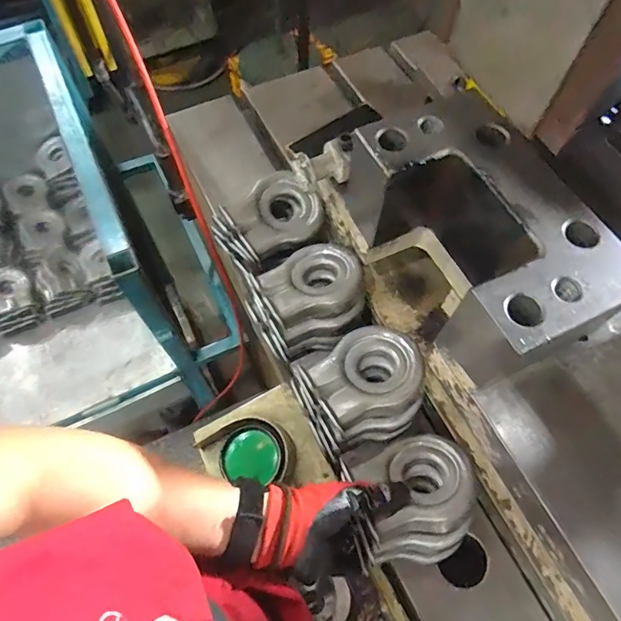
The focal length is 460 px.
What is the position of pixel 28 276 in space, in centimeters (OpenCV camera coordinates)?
(-62.8, -7.5, 101.5)

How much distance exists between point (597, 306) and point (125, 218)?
1291 mm

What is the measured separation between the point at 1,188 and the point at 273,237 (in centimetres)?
93.8

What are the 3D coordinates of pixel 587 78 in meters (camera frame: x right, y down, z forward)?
(0.119, -0.099, 0.200)

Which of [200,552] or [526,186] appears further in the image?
[526,186]

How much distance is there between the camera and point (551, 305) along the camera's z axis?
0.336m

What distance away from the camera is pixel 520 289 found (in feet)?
1.119

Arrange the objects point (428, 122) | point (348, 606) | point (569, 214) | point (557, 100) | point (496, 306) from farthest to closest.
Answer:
point (348, 606) → point (428, 122) → point (569, 214) → point (496, 306) → point (557, 100)

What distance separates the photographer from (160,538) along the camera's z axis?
282 mm

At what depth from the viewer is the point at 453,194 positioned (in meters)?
0.458

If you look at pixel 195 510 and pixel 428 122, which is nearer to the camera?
pixel 195 510

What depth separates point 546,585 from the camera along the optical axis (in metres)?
0.430

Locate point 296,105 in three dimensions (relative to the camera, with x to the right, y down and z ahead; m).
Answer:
(-0.024, -0.339, 0.768)

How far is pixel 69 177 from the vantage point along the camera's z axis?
1.111m

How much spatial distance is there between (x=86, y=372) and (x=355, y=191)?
739mm

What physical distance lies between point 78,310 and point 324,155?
2.644 ft

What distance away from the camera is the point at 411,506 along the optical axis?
1.407 ft

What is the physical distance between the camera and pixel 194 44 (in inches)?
85.25

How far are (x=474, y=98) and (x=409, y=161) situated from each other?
3.82 inches

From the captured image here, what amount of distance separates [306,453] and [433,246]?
0.277 m

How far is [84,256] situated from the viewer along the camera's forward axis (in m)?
1.058

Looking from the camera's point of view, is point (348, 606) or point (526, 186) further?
point (348, 606)

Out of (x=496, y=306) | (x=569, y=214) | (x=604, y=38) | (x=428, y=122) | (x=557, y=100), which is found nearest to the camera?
(x=604, y=38)
